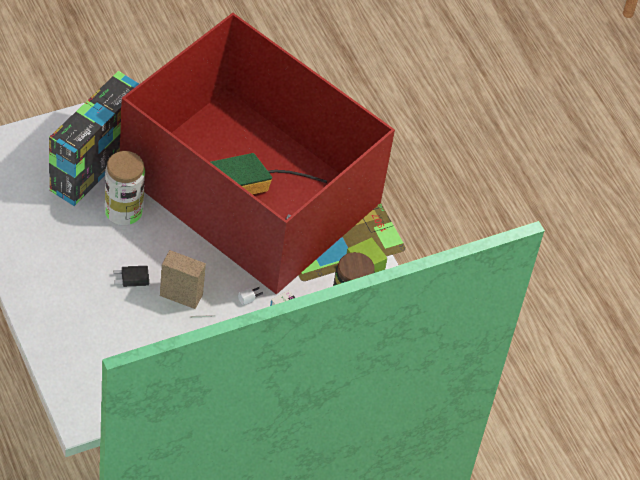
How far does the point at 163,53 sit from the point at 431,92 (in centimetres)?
66.0

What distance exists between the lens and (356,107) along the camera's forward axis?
12.940ft

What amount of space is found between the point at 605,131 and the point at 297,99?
1368mm

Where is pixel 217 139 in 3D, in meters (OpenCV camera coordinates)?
(-0.197, -0.194, 4.137)

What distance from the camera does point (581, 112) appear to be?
5244 mm

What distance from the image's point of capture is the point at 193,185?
390.5 centimetres

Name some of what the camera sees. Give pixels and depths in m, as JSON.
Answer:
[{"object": "jar", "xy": [124, 188], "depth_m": 3.903}]

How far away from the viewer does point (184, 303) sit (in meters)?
3.900

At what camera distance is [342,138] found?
13.243 feet

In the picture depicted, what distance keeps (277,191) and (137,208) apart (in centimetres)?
28.0

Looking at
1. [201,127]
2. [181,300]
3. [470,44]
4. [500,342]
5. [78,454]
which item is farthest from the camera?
[470,44]

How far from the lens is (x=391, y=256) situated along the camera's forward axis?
13.172 ft

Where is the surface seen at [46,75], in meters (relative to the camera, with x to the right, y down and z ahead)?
(-0.656, -0.395, 5.153)

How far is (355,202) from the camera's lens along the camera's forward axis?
3975 millimetres

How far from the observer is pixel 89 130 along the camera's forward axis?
391.8cm

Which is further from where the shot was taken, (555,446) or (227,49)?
(555,446)

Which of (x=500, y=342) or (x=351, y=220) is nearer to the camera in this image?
(x=500, y=342)

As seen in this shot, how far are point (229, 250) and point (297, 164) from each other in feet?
0.856
